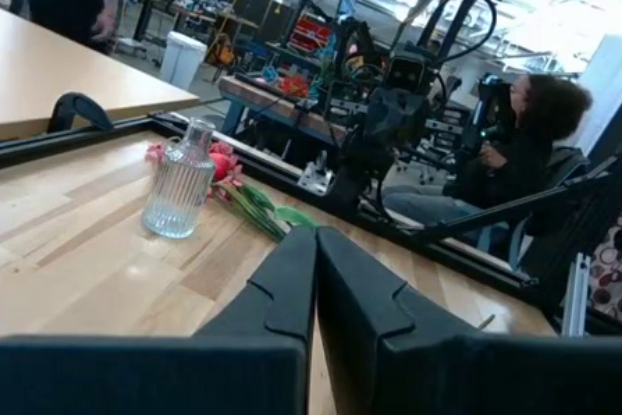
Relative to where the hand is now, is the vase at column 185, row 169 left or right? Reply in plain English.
In this image, the vase at column 185, row 169 sits on the gripper's left.
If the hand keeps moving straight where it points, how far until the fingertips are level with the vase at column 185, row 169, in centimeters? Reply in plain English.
Counting only the direction the gripper points, the vase at column 185, row 169 is ahead of the jaw tips by 35.3cm.
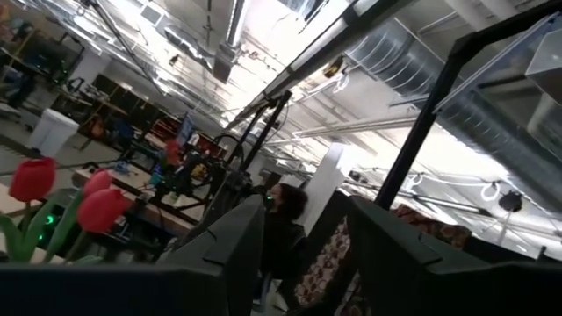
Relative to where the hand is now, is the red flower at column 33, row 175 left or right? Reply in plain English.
In this image, the red flower at column 33, row 175 sits on the gripper's left.
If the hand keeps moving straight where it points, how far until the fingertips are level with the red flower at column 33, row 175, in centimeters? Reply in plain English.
Counting only the direction the gripper points, the red flower at column 33, row 175 is ahead of the jaw tips by 15.4cm.
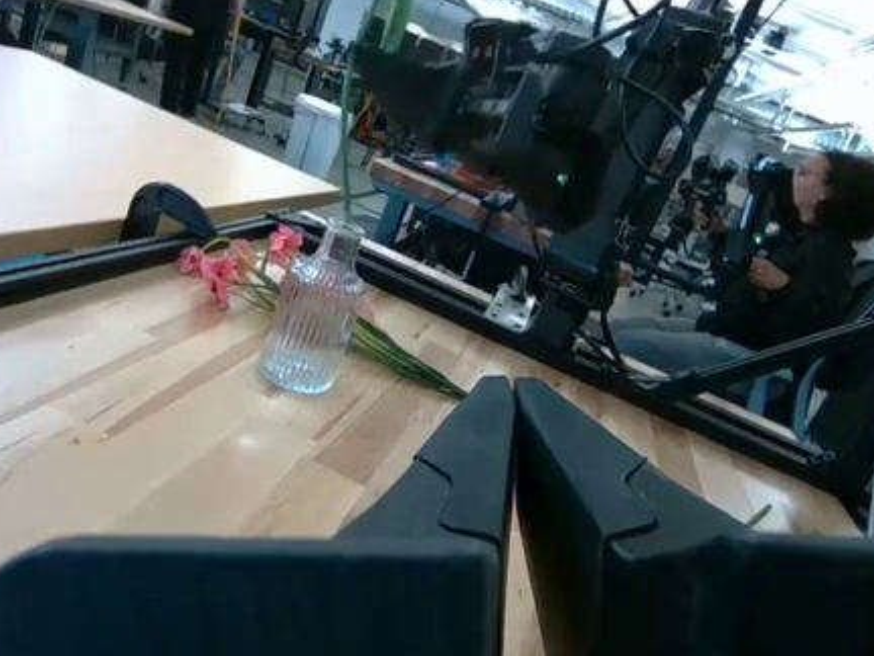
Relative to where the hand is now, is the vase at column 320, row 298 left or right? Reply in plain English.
In this image, the vase at column 320, row 298 sits on the gripper's left.
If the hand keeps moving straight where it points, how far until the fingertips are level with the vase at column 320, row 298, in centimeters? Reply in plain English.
Counting only the direction the gripper points, the vase at column 320, row 298 is ahead of the jaw tips by 35.3cm.
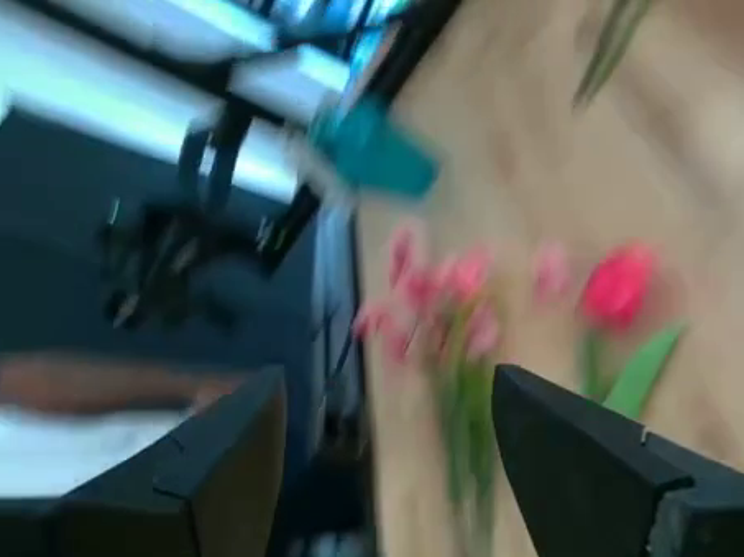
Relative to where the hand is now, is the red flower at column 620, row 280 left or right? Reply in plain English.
In this image, the red flower at column 620, row 280 sits on the gripper's right.
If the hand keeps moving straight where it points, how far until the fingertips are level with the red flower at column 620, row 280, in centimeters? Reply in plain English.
Counting only the direction the gripper points, the red flower at column 620, row 280 is ahead of the jaw tips by 19.5cm.
